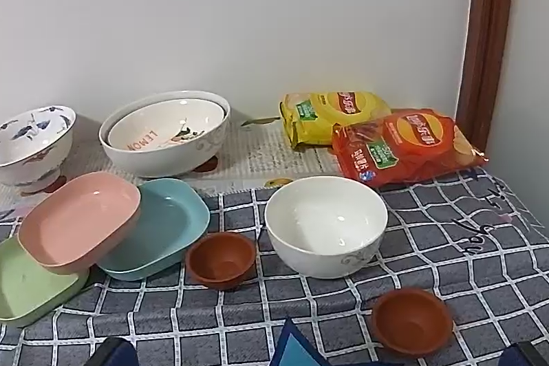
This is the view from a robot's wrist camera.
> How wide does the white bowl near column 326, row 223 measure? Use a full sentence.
From the image, the width of the white bowl near column 326, row 223 is estimated at 0.120 meters.
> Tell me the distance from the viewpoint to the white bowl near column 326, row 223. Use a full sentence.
Relative to the camera, the white bowl near column 326, row 223 sits at a depth of 0.468 meters.
